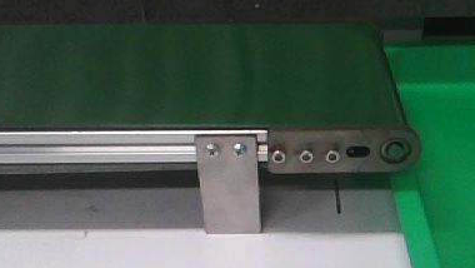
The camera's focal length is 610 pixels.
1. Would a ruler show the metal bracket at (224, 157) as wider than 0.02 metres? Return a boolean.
true
